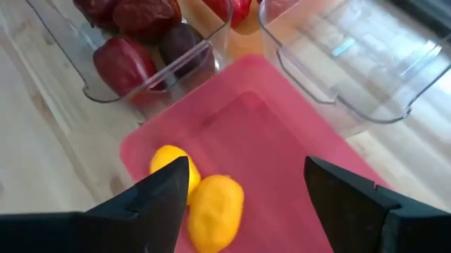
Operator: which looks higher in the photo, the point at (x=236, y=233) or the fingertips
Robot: The fingertips
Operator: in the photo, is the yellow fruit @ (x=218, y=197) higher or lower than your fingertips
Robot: Lower
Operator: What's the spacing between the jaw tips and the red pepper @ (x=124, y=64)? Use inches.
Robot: 8.8 inches
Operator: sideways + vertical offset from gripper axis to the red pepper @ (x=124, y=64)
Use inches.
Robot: Left: 5.3 inches; up: 1.3 inches
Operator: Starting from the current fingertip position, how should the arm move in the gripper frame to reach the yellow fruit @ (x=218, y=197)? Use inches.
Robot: Left: 0.9 inches; down: 3.6 inches; forward: 3.7 inches
